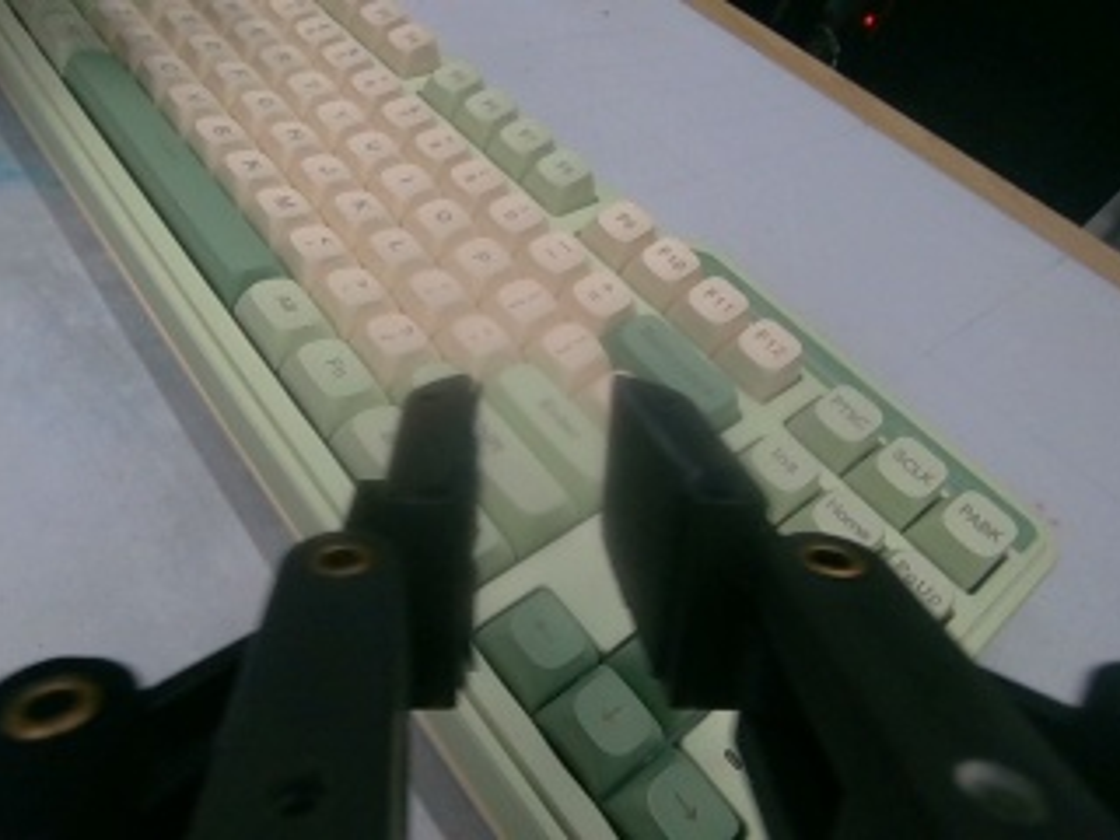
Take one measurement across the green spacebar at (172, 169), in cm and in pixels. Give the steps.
Physical size ~ 1.7 cm
Edges: (145, 191), (192, 155)
Size in pixels = sqrt((192 - 145)**2 + (191 - 155)**2) = 59 px
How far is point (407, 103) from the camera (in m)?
0.245
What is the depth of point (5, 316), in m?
0.200
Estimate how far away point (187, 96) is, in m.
0.231
